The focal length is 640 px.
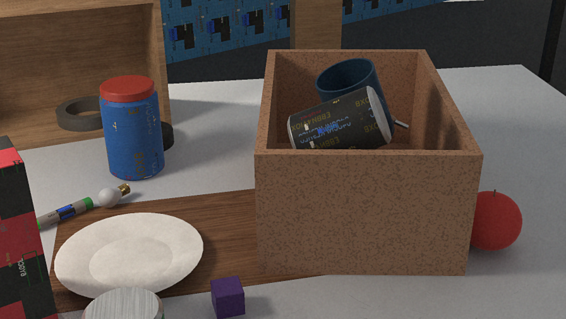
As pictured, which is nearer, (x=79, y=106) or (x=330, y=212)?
(x=330, y=212)

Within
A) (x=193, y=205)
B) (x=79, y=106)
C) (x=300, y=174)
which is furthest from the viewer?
(x=79, y=106)

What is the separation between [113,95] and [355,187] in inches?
16.36

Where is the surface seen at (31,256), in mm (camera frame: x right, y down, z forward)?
(-264, 101, 672)

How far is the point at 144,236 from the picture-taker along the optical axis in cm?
87.5

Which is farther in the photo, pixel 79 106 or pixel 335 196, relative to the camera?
pixel 79 106

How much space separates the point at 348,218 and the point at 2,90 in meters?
0.778

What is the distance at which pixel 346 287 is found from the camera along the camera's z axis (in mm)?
784

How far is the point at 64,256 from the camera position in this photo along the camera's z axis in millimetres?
819

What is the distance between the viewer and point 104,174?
3.414ft

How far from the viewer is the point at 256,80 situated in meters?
1.413

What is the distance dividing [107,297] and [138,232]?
0.280m

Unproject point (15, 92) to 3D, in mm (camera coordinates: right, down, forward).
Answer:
(-510, -127, 1218)

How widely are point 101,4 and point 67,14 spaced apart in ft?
0.543

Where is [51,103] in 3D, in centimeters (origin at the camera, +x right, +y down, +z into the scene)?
(-45.4, -11.0, 125.3)

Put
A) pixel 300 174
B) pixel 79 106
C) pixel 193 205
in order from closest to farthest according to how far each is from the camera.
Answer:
pixel 300 174 < pixel 193 205 < pixel 79 106

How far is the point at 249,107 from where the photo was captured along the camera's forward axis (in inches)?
50.35

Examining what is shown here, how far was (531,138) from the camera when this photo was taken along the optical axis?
1.149m

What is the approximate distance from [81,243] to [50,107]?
0.497 metres

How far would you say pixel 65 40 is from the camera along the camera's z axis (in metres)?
1.210

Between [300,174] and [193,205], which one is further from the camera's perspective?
[193,205]

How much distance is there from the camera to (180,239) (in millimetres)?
857

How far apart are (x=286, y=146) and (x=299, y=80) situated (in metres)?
0.121
